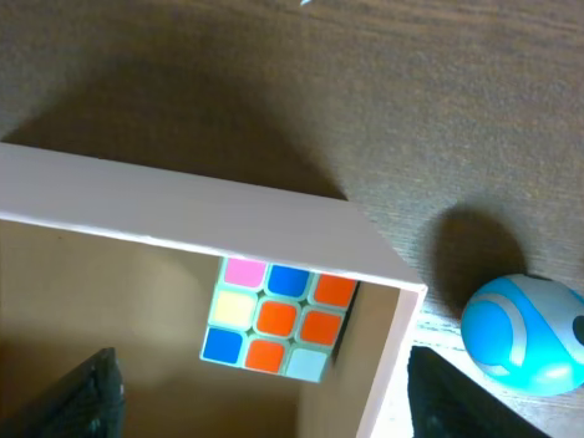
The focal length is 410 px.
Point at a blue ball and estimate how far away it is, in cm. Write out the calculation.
Position in the image: (533, 330)
Edges: (507, 386), (559, 282)
Size in the image = √((559 − 507)² + (386 − 282)²) = 116 px
Real size ≈ 5.6 cm
Distance from the camera = focal length × real size ÷ size in the image = 410 × 5.6 ÷ 116 = 19.8 cm
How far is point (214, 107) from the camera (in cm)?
20.2
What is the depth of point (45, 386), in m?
0.25
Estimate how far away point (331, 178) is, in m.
0.21
